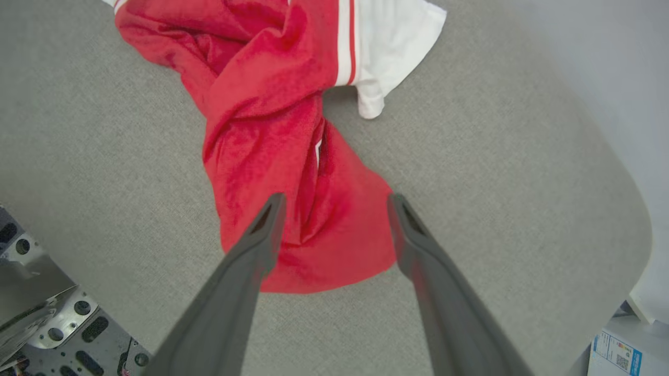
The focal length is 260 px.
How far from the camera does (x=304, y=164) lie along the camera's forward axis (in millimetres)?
181

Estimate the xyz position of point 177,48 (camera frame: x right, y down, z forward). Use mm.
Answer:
(-116, -102, 186)

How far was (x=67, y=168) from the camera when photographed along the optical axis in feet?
0.689

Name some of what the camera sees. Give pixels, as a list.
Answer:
- pale box [656, 345]

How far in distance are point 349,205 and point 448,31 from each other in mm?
196

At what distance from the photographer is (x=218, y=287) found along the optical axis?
0.065 metres

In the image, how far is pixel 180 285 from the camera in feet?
0.738

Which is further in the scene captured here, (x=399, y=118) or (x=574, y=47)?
(x=574, y=47)

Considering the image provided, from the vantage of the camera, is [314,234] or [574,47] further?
[574,47]

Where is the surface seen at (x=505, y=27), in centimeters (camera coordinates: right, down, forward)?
(17.8, -16.3, 25.4)

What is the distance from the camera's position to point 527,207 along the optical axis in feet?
0.834

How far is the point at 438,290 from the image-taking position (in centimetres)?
6.6

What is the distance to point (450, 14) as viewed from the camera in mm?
242

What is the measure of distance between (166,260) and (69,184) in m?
0.107

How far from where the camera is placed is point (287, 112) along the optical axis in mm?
172

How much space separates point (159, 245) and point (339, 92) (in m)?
0.207

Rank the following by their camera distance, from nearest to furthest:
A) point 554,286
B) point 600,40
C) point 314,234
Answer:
point 314,234, point 554,286, point 600,40

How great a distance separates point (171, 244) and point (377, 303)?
192mm
